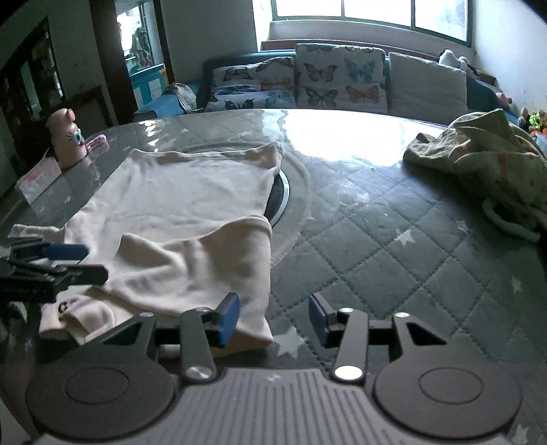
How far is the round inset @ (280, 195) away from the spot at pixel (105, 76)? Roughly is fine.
~2.9 m
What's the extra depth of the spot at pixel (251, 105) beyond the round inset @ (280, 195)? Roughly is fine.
~1.2 m
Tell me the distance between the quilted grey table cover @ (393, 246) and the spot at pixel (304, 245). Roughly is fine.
~0.1 m
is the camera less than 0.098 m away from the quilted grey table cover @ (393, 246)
no
